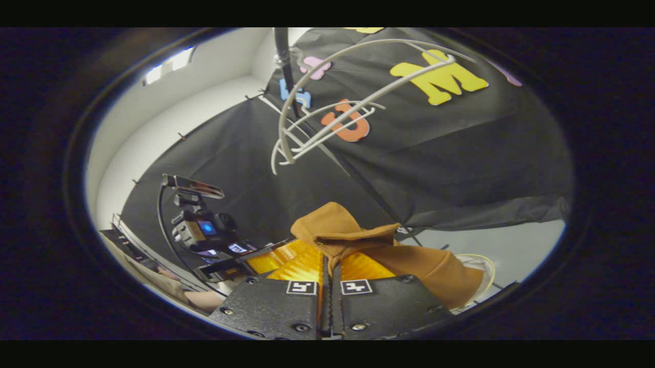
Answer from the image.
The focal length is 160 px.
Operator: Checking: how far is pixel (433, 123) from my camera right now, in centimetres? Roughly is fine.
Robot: 51 centimetres
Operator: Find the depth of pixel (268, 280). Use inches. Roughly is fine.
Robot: 3 inches
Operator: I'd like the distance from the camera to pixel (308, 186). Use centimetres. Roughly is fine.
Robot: 103 centimetres
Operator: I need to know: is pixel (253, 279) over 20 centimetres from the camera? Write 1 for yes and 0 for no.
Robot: 0
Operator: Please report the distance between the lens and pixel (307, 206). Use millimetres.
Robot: 1136 millimetres
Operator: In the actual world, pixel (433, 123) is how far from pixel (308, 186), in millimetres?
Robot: 881 millimetres
